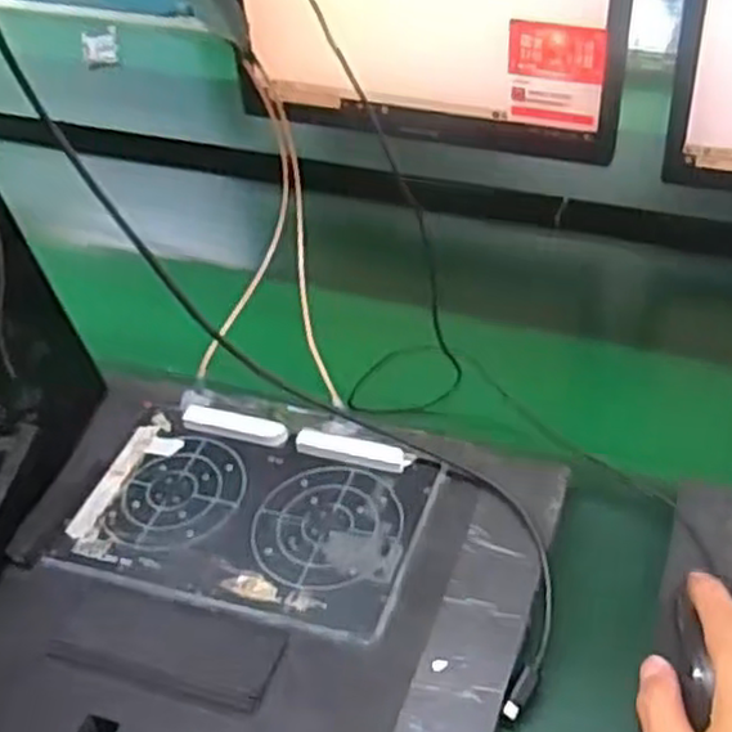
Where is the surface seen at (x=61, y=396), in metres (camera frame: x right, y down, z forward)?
(-0.215, 0.024, 0.683)

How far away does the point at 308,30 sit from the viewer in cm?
86.7

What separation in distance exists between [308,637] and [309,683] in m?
0.03

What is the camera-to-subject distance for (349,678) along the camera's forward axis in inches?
18.99

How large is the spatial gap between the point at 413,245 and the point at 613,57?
0.965 ft

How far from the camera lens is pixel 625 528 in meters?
0.56

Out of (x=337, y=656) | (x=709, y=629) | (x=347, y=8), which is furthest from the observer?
(x=347, y=8)

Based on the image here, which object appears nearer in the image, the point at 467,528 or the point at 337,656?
the point at 337,656

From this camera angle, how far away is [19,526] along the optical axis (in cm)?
57.5

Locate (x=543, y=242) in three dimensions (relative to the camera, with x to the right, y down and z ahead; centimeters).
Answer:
(18.8, -12.7, 93.6)

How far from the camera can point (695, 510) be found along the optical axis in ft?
1.77

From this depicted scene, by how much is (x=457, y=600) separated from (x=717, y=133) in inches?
19.62

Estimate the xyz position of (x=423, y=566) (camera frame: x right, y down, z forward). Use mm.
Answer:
(36, 119, 529)

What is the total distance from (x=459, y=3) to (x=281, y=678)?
58.0 cm

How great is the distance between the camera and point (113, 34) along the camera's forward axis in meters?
1.22

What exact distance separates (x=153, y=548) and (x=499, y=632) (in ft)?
0.70

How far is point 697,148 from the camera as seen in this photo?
2.556 ft

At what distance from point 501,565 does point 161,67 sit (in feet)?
3.08

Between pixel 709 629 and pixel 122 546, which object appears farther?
pixel 122 546

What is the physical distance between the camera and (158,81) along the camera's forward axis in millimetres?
1248

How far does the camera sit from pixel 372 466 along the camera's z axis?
1.929ft

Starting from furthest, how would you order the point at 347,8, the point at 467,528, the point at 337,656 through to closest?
the point at 347,8 → the point at 467,528 → the point at 337,656
